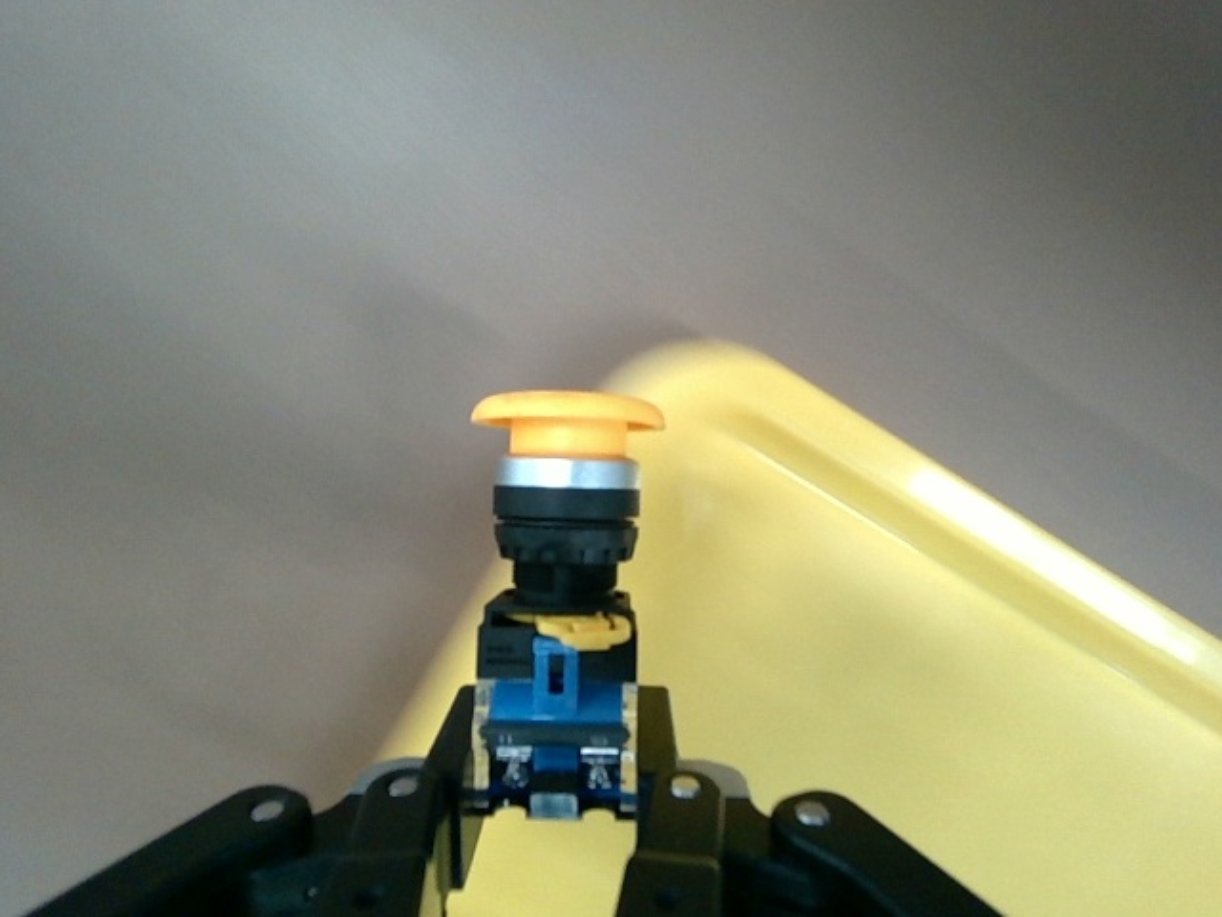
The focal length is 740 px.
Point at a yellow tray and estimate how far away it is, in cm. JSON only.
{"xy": [863, 631], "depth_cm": 24.2}
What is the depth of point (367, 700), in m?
0.245
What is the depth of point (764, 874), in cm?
10.5
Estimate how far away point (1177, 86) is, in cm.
21.8
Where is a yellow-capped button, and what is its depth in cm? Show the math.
Pixel: (575, 425)
Opposite edges: (484, 425), (663, 425)
Apparent size = 663 - 484 = 179 px
Physical size ≈ 3.7 cm
Depth = focal length × physical size / apparent size = 740 × 3.7 / 179 = 15.3 cm
